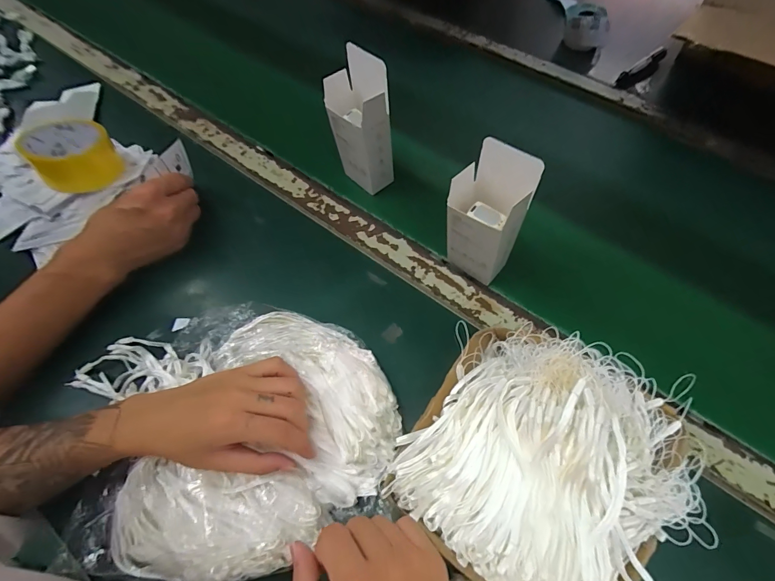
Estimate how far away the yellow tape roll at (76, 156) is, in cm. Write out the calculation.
Edge pixels: (22, 156), (121, 156)
Actual span ≈ 12.7 cm
Span in the image = 121 - 22 = 99 px
Focal length ≈ 380 px
Distance = focal length · actual span / span in the image = 380 · 12.7 / 99 = 48.7 cm
